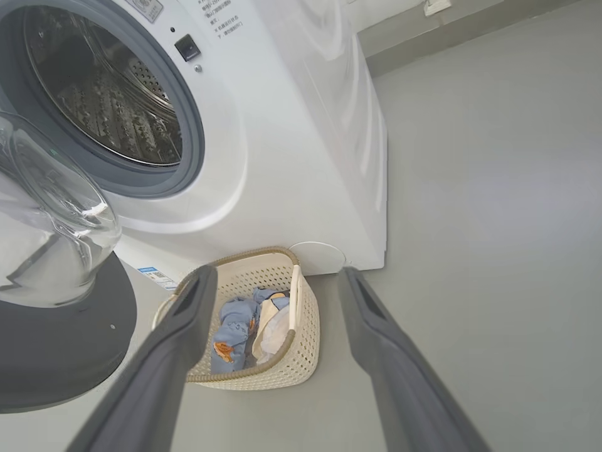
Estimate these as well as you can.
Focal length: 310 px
[INFO] the surface at 470,98 distance from the surface at 151,143 (cm): 80
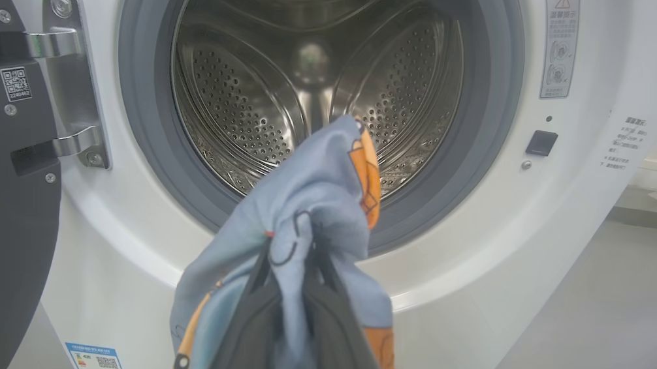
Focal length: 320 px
[INFO] the surface at 260,313 distance from the surface at 172,236 (cm): 30
